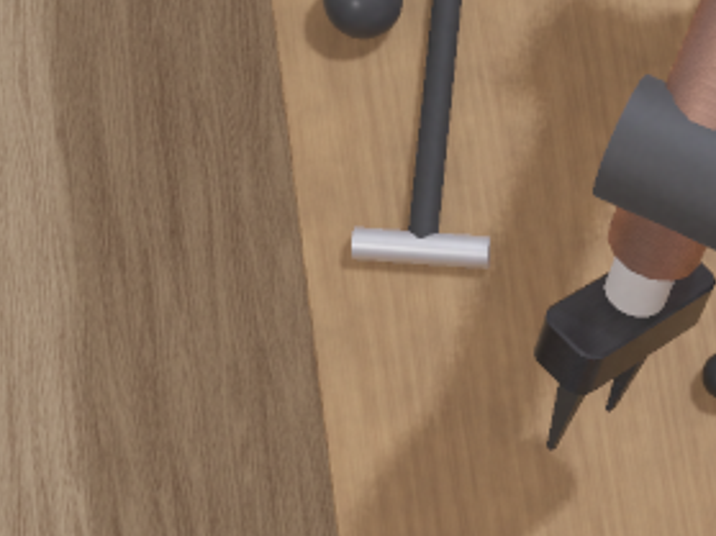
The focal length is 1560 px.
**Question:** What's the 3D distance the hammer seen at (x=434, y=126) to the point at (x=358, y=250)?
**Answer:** 0.12 m

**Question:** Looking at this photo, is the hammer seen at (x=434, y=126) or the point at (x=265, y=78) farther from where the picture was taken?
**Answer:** the point at (x=265, y=78)

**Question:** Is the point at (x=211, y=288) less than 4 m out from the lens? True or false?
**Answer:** true

